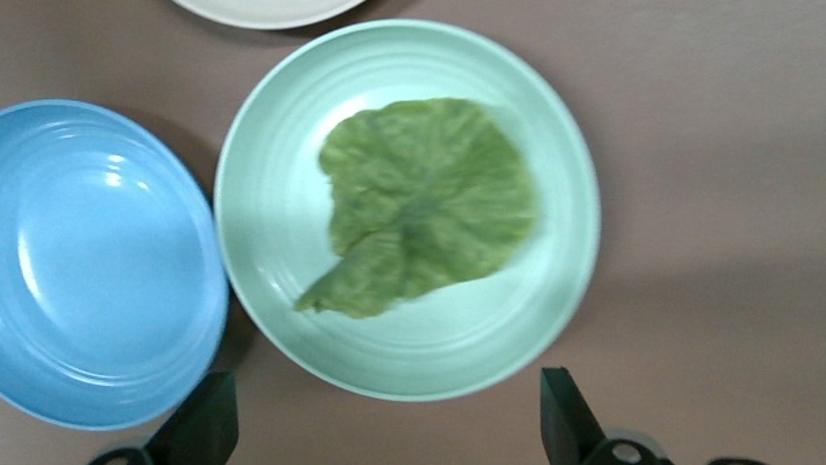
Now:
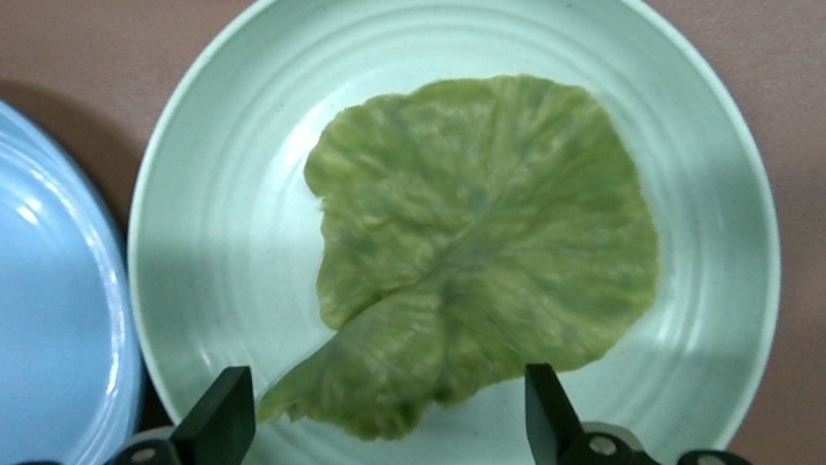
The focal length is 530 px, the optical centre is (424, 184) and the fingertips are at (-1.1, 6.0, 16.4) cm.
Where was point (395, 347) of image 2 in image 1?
[374, 264]
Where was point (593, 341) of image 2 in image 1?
[495, 259]
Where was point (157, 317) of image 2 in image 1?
[234, 252]
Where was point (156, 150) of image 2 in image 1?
[227, 151]
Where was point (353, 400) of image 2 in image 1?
[349, 296]
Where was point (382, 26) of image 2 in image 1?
[361, 68]
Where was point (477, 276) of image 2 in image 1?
[424, 221]
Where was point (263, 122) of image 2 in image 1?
[291, 129]
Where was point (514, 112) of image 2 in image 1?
[442, 120]
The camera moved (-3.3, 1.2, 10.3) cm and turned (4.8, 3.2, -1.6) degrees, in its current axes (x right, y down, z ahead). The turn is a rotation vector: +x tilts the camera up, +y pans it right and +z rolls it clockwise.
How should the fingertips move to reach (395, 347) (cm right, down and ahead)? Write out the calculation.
In image 1: (374, 264)
Lens distortion: small
With the camera's turn undone = (374, 264) rotated by (-4.8, -3.2, 1.6) degrees = (340, 309)
Parallax in x = 340 - 395 = -55 px
Pixels from centre = 340 - 424 = -84 px
Depth = (focal length · move right - pixels from centre · move ahead) / parallax = (530 · (-3.3) - (-84) · 10.3) / (-55) = (-1749 - (-865.2)) / (-55) = -883.8 / (-55) = 16.1 cm
Right of the camera = (x - centre x) · depth / focal length = (395 - 424) · 16.1 / 530 = -0.9 cm
Down from the camera = (y - centre y) · depth / focal length = (347 - 184) · 16.1 / 530 = 5.0 cm
Offset = (right, down, depth) - fingertips = (-0.9, 5.0, 16.1) - (-1.1, 6.0, 16.4) = (0.2, -1.0, -0.3) cm
Between the fingers? maybe
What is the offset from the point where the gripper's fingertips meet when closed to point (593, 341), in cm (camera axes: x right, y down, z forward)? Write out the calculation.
In image 1: (495, 259)
Lens distortion: small
With the camera's turn undone = (495, 259) rotated by (-4.8, -3.2, 1.6) degrees = (463, 306)
Parallax in x = 463 - 593 = -130 px
Pixels from centre = 463 - 424 = 39 px
Depth = (focal length · move right - pixels from centre · move ahead) / parallax = (530 · (-3.3) - 39 · 10.3) / (-130) = (-1749 - 401.7) / (-130) = -2150.7 / (-130) = 16.5 cm
Right of the camera = (x - centre x) · depth / focal length = (593 - 424) · 16.5 / 530 = 5.3 cm
Down from the camera = (y - centre y) · depth / focal length = (341 - 184) · 16.5 / 530 = 4.9 cm
Offset = (right, down, depth) - fingertips = (5.3, 4.9, 16.5) - (-1.1, 6.0, 16.4) = (6.4, -1.1, 0.1) cm
Between the fingers? no
